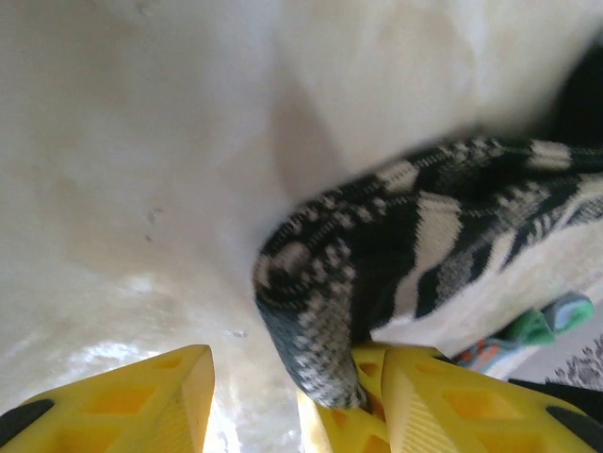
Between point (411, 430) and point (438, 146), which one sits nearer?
point (411, 430)

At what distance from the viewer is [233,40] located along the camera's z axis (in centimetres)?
5.8

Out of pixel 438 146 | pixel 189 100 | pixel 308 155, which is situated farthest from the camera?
pixel 438 146

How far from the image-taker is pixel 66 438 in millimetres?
59

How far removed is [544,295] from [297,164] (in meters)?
0.343

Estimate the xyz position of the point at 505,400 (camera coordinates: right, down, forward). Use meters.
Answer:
(0.038, 0.031, 0.066)

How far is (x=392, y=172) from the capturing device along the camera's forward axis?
3.82 inches

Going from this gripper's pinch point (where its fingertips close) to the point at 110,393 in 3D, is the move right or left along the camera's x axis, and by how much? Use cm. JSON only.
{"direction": "left", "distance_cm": 3.6}

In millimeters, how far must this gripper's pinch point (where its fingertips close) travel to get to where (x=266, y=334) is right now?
33

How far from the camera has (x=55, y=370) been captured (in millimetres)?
86

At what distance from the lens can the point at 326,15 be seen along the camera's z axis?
0.063 metres

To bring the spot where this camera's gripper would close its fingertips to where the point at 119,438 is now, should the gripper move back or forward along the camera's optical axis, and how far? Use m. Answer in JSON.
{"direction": "back", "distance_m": 0.040}

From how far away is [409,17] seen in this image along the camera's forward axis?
0.236 ft

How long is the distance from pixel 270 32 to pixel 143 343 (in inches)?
3.13

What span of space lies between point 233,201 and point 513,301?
28.1cm

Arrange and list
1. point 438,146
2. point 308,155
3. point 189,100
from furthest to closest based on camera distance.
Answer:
point 438,146 → point 308,155 → point 189,100

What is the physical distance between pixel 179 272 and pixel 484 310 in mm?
235

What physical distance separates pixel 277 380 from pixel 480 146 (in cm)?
11.7

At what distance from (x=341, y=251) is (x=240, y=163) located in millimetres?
33

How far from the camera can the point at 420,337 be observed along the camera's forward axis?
0.721ft

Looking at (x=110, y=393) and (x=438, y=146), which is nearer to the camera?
(x=110, y=393)

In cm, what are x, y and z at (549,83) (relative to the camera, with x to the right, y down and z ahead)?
(7.7, -4.4, 11.1)

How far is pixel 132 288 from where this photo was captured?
82 mm

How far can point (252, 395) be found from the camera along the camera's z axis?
15.3cm

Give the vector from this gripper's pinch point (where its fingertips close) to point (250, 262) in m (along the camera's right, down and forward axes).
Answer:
(-0.013, -0.026, 0.003)

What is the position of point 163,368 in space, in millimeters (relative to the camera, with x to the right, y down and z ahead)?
(-27, 29, 77)
